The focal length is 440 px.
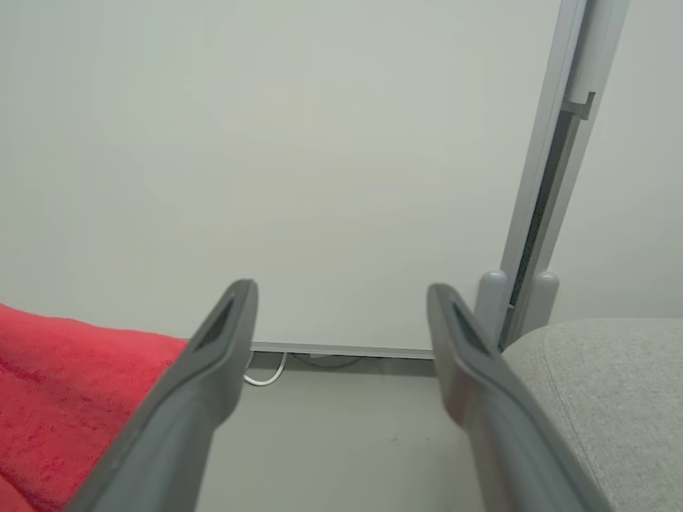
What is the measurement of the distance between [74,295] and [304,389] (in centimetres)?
41.8

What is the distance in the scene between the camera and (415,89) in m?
0.542

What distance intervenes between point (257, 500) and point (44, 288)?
1.613ft

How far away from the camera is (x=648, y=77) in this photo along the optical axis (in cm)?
52.0

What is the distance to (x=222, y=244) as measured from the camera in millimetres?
655

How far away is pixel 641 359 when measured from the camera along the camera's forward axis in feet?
1.030

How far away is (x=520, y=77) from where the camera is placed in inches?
20.86

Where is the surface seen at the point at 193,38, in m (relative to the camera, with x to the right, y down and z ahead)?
(-0.179, -0.263, 0.527)

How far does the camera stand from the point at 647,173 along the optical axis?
22.60 inches

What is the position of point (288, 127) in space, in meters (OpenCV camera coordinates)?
(-0.070, -0.168, 0.570)

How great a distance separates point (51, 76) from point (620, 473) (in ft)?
2.354

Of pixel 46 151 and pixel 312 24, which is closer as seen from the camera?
pixel 312 24

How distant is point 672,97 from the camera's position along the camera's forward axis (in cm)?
52.9

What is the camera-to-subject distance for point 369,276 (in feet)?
2.195

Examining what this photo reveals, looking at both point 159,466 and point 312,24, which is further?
point 312,24

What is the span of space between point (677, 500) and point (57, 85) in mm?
736

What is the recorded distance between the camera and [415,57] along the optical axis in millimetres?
526

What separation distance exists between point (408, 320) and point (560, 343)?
358mm

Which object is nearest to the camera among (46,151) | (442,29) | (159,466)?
(159,466)

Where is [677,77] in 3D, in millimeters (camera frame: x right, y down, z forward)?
(413, -220, 518)

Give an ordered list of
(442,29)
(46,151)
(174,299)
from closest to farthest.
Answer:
(442,29) → (46,151) → (174,299)

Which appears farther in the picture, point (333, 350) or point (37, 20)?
point (333, 350)
